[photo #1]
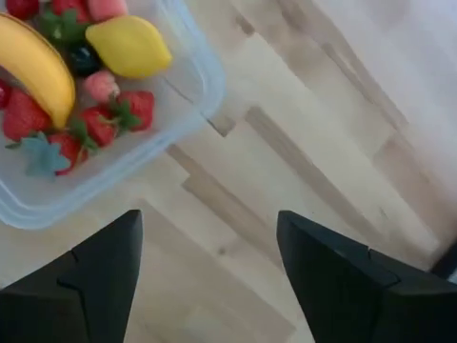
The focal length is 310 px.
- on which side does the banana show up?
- left
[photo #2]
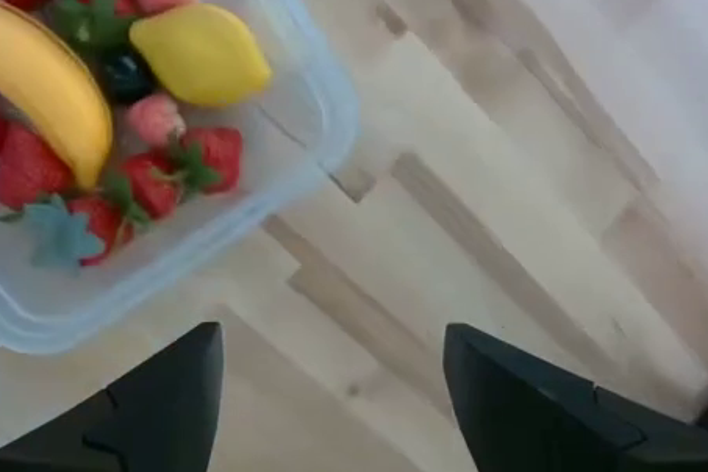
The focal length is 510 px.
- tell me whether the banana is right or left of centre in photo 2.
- left
